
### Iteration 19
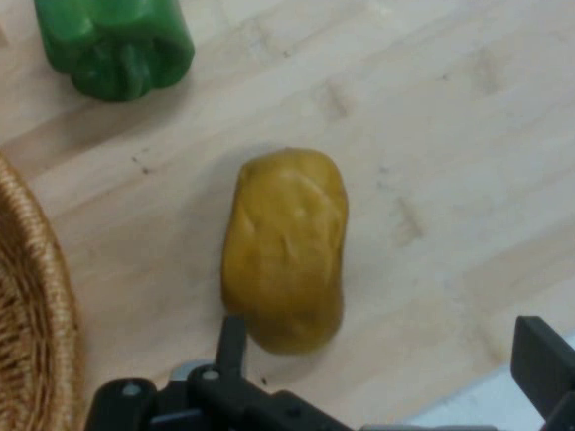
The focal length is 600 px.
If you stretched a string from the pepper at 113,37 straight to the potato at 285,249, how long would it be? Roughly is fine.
12 centimeters
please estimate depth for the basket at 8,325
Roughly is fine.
29 centimeters

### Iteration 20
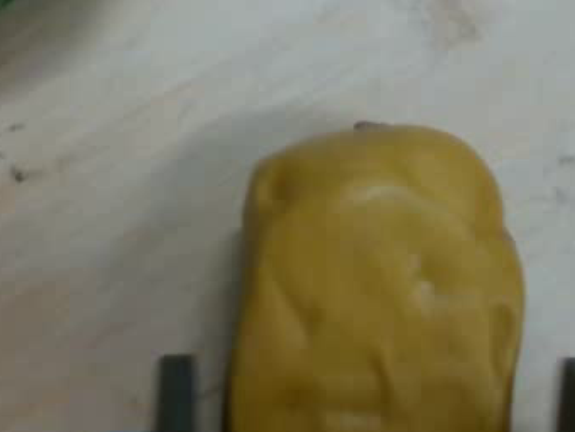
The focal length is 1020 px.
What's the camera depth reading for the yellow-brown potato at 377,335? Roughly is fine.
18 centimeters
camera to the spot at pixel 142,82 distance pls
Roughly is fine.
23 centimeters
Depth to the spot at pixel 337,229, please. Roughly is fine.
18 centimeters

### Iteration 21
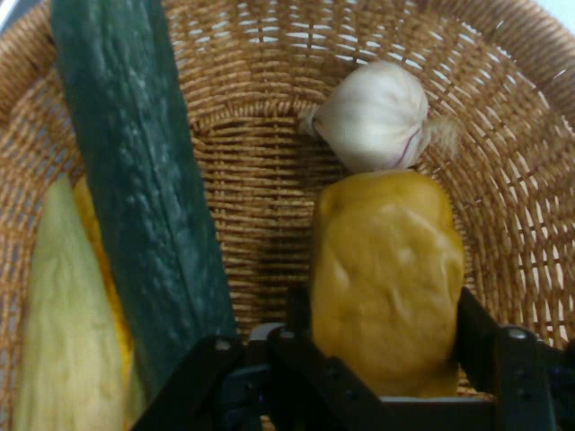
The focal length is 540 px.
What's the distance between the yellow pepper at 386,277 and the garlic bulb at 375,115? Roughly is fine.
8 centimeters
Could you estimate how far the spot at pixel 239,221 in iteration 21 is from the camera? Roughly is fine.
25 centimeters
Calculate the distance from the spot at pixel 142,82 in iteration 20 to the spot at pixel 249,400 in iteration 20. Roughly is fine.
9 centimeters
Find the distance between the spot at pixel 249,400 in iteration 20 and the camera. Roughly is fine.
18 centimeters
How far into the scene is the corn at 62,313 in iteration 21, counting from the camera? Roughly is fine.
20 centimeters
